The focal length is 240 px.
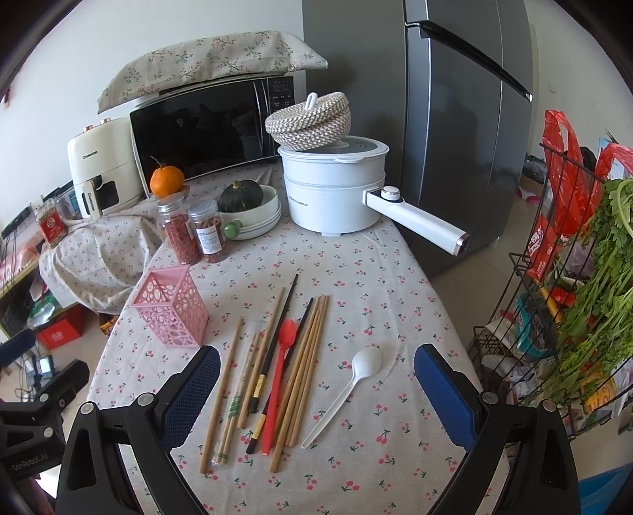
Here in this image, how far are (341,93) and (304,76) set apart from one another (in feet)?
1.789

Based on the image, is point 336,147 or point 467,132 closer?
point 336,147

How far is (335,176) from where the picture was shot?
414 millimetres

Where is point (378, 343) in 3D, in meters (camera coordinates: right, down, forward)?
(0.083, 0.088, 0.320)

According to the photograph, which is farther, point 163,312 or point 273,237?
point 273,237

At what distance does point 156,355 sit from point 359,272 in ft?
1.222

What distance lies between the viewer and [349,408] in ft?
0.827

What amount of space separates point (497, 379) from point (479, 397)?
385 millimetres

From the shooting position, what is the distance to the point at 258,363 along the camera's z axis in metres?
0.298

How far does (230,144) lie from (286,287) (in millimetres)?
441

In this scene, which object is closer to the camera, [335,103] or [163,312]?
[163,312]

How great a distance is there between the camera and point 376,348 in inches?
12.21

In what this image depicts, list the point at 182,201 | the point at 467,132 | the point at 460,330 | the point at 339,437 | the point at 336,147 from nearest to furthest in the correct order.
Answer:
the point at 339,437 < the point at 182,201 < the point at 336,147 < the point at 467,132 < the point at 460,330

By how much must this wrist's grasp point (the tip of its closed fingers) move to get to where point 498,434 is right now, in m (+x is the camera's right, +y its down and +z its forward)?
(0.052, 0.009, -0.084)

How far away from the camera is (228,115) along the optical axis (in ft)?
1.637

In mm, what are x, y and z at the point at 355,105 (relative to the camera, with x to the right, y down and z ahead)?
(111, -511, 585)

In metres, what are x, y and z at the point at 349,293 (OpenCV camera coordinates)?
(0.050, 0.024, 0.394)

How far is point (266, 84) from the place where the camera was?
0.480 metres

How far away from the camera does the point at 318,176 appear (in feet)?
1.378

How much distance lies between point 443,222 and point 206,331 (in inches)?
16.34

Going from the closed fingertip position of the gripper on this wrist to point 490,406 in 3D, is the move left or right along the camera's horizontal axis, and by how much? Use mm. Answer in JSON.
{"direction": "right", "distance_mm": 57}

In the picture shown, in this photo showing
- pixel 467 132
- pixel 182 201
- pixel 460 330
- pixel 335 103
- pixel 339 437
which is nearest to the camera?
pixel 339 437

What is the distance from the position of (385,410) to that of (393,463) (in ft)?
0.219

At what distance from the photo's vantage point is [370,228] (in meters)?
0.535

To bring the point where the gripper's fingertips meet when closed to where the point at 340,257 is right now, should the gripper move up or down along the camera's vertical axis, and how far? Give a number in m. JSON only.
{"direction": "up", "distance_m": 0.077}

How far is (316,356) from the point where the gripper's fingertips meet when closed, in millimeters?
189

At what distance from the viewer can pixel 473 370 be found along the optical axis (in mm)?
268
